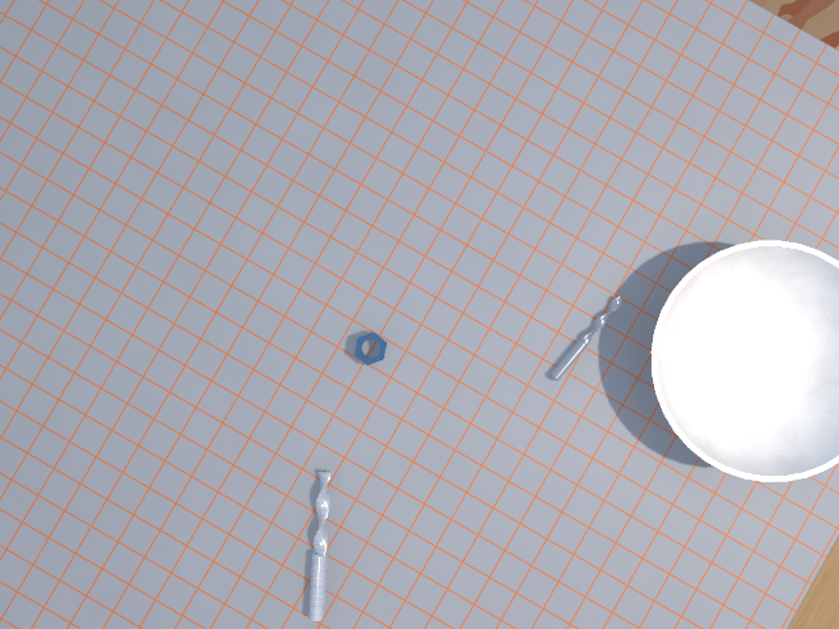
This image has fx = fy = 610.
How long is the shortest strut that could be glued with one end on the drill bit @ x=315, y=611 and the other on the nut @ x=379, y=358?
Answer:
62mm
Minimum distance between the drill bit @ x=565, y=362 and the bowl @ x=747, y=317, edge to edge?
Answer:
24mm
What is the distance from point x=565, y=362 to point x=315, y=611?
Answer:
191mm
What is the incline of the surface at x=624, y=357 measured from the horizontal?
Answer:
0°
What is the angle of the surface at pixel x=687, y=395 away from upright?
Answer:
62°
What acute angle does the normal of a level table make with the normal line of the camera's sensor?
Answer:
1°
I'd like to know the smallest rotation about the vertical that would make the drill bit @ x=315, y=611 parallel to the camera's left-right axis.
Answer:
87°
